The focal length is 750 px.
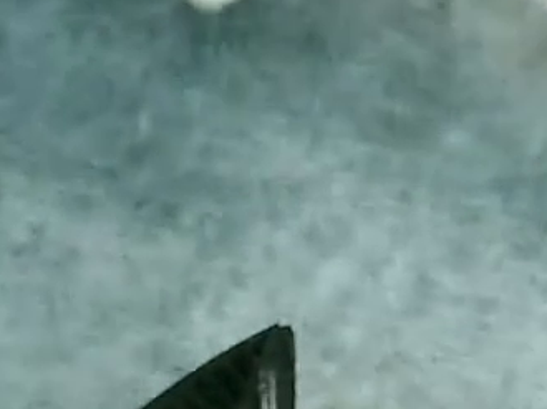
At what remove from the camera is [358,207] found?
0.130 metres

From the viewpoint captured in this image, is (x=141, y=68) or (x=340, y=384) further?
(x=340, y=384)

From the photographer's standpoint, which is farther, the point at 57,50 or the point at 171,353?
the point at 171,353

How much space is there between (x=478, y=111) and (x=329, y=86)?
25 millimetres

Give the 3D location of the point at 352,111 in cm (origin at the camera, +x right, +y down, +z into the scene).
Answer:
(1.3, -1.5, 12.2)

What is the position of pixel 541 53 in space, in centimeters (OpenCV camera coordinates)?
(4.2, -2.4, 11.4)

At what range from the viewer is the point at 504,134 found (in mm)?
121

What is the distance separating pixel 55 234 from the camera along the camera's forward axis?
0.458ft

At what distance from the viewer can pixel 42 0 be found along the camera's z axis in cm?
12.0

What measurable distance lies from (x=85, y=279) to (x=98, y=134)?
0.097ft

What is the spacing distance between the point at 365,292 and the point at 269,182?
2.8 cm

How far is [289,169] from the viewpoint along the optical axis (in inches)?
5.05

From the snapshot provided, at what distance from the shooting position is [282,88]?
0.399 ft

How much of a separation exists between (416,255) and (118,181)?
0.178ft

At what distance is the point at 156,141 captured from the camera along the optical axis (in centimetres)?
12.9

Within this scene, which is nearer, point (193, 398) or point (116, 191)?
point (193, 398)

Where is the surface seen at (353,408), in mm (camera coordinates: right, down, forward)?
(16, 42, 151)

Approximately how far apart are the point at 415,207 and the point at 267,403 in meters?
0.042

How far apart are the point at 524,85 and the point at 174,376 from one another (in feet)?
0.288

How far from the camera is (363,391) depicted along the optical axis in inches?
5.86

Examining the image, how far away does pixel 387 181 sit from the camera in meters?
0.127
